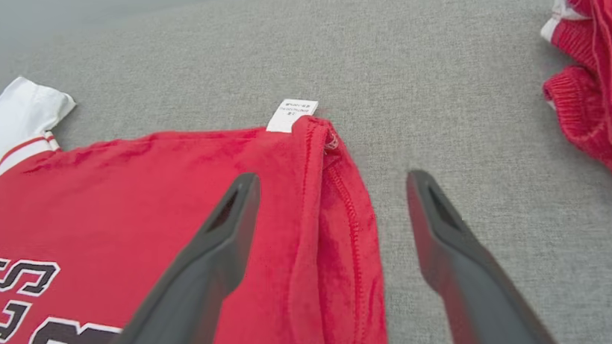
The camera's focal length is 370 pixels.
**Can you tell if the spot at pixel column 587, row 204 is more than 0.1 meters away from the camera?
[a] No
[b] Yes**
b

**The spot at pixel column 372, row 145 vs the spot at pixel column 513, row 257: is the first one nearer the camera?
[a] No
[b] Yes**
a

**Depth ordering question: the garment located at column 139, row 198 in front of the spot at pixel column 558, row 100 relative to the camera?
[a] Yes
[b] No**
b

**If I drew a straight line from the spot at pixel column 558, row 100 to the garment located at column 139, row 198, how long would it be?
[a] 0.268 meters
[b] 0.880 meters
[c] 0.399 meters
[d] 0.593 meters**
a

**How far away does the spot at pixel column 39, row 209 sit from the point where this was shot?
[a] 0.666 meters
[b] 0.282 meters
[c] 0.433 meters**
b

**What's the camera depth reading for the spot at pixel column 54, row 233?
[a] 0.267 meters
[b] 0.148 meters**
a

